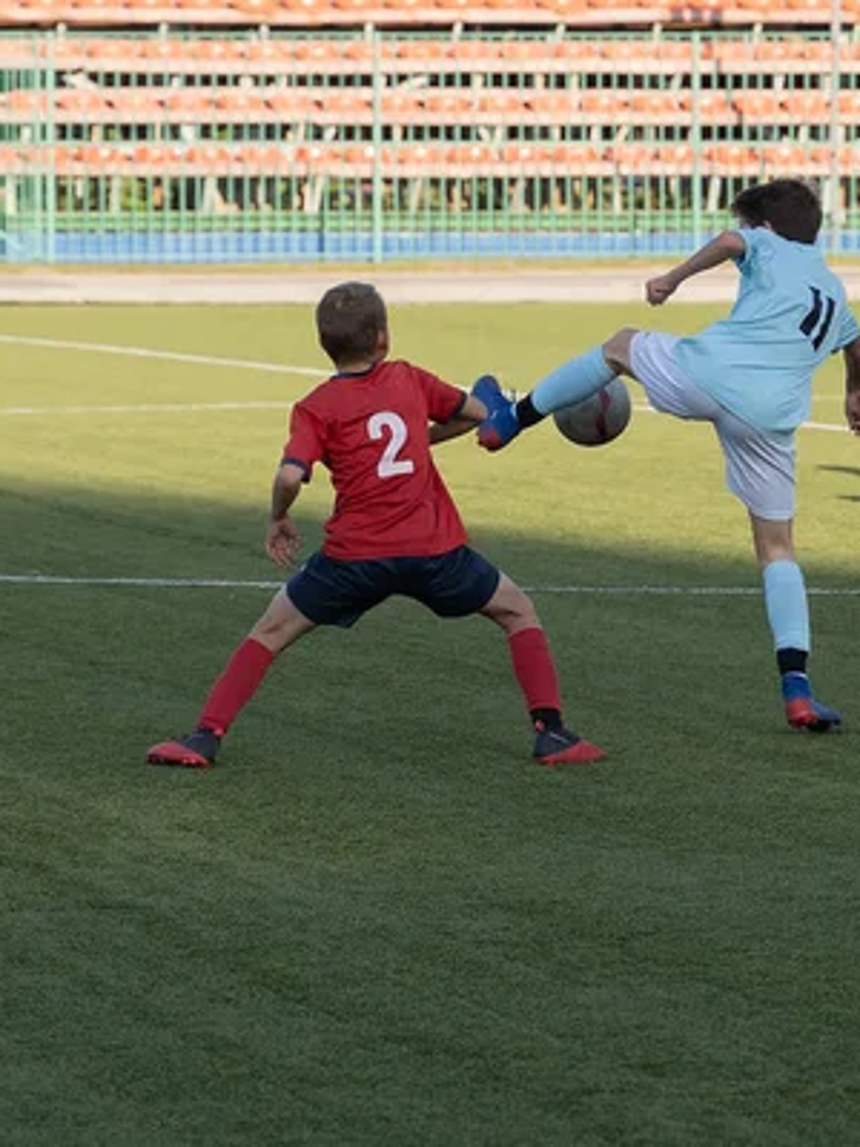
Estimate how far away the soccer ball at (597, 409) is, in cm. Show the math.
Endpoints: (560, 434), (630, 393)
Actual size ≈ 22.6 cm
Size in pixels = √((630 - 560)² + (434 - 393)²) = 81 px
Focal length ≈ 6630 px
Distance from the camera = focal length · actual size / size in pixels = 6630 · 22.6 / 81 = 1849.9 cm
